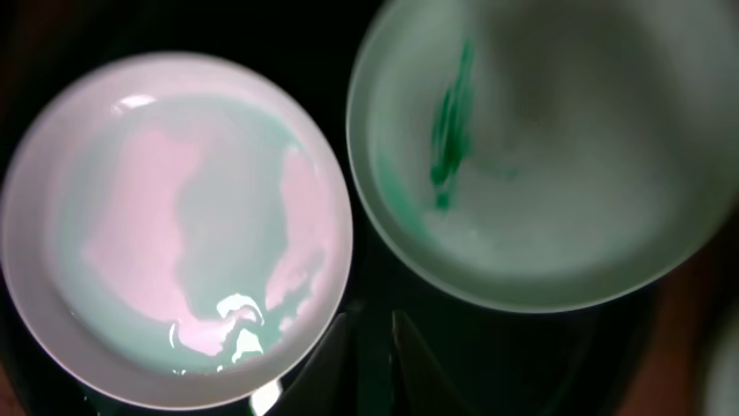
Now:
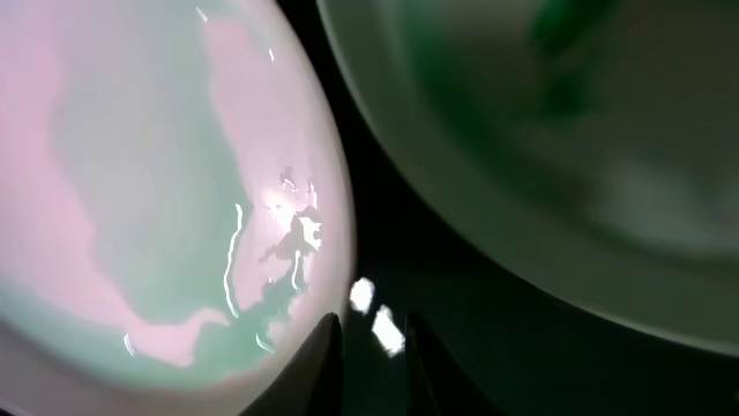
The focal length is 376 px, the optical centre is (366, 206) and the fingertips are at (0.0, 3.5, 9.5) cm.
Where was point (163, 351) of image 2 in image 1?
[200, 343]
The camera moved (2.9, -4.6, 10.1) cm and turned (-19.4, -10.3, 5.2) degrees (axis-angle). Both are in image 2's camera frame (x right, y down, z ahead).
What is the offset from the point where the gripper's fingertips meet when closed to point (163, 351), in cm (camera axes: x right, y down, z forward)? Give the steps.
Same point in image 1: (200, 343)
Lens distortion: small
Without the rotation = (200, 343) rotated by (19.4, 10.3, -5.2) degrees = (290, 216)
Parallax in y = 216 - 351 = -135 px
Pixels from centre = 216 - 206 = 10 px
Depth = (focal length * move down - pixels from centre * move ahead) / parallax = (376 * (-4.6) - 10 * 10.1) / (-135) = (-1729.6 - 101) / (-135) = -1830.6 / (-135) = 13.6 cm
Right of the camera = (x - centre x) * depth / focal length = (163 - 366) * 13.6 / 376 = -7.3 cm
Down from the camera = (y - centre y) * depth / focal length = (351 - 206) * 13.6 / 376 = 5.2 cm
From the fingertips = (right, down, depth) - fingertips = (-7.3, 5.2, 13.6) - (0.0, 3.5, 9.5) = (-7.3, 1.7, 4.1) cm
Between the fingers? no
